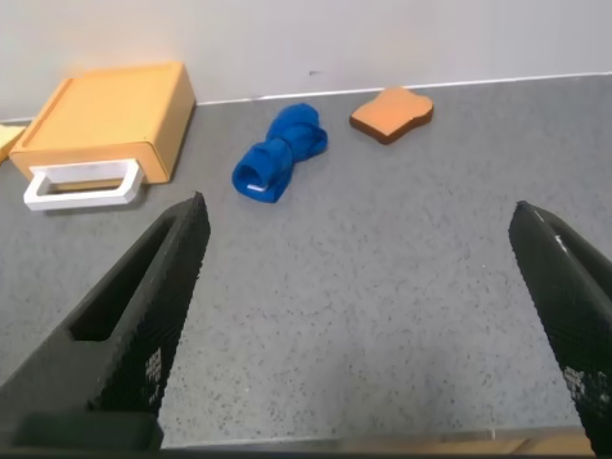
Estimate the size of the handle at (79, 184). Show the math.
Actual span ≈ 15.2 cm
Edge pixels: (27, 189), (140, 180)
Span in pixels = √((140 − 27)² + (189 − 180)²) = 113 px
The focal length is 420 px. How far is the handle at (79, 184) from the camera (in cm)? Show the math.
Depth = focal length × actual span ÷ span in pixels = 420 × 15.2 ÷ 113 = 56.5 cm
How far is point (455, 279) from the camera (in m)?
0.465
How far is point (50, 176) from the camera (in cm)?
57.3
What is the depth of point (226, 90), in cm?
72.5
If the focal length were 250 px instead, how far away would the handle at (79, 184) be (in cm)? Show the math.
Depth = focal length × actual span ÷ span in pixels = 250 × 15.2 ÷ 113 = 33.6 cm
